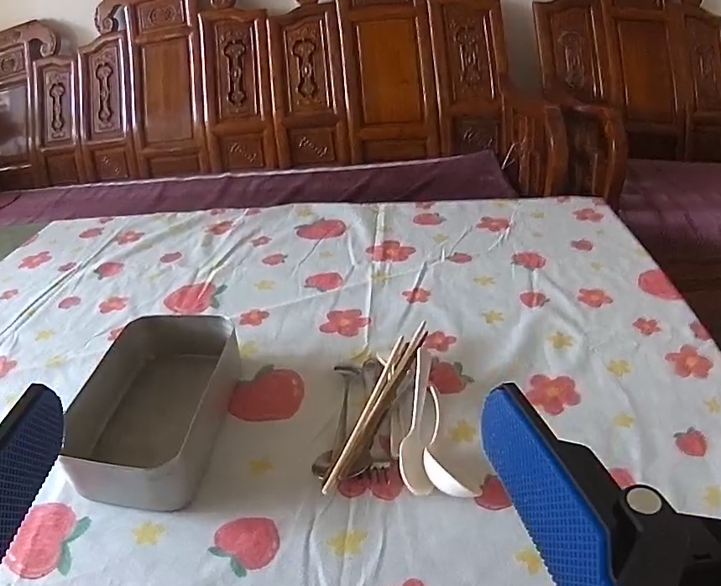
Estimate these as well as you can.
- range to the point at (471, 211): 83.4 cm
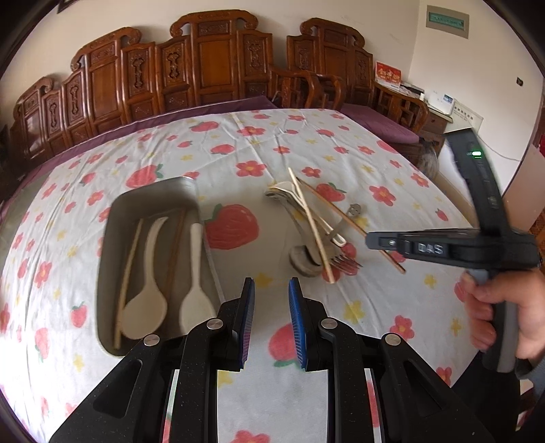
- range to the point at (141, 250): 23.2 cm
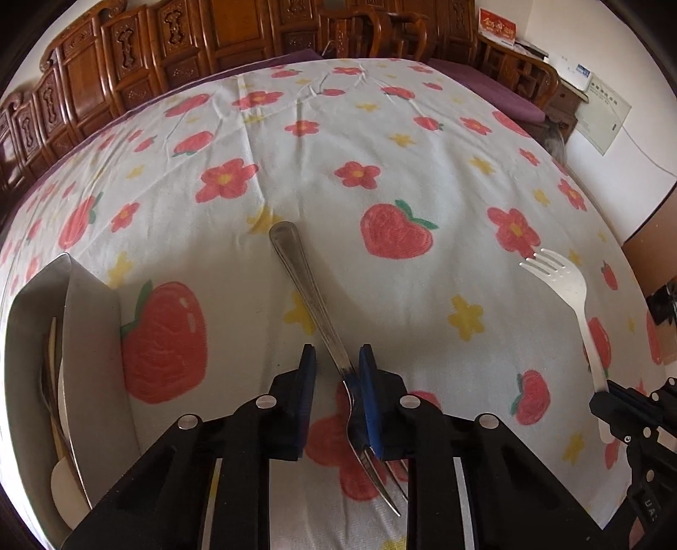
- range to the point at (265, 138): 21.7 cm
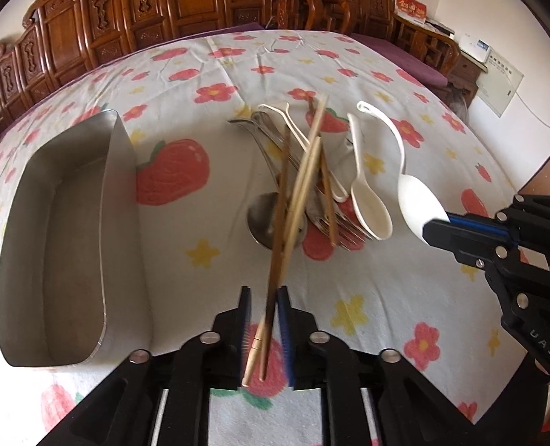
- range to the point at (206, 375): 6.1 cm
